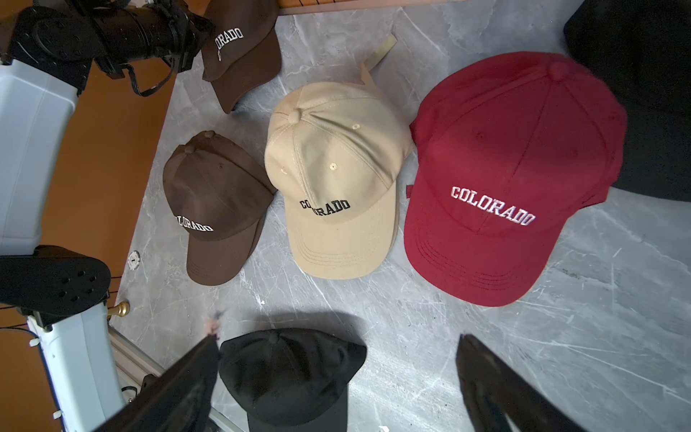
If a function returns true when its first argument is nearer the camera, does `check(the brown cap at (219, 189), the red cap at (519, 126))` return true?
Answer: no
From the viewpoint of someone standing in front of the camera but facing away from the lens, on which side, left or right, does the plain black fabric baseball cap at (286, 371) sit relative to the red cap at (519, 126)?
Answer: left
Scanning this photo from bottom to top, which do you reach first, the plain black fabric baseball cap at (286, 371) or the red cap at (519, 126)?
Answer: the plain black fabric baseball cap
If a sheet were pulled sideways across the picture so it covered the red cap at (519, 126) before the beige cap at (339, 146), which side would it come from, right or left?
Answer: right
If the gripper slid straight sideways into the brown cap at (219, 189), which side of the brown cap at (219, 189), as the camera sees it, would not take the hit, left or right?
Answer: left
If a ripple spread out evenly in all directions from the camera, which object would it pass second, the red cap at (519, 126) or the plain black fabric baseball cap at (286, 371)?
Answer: the plain black fabric baseball cap
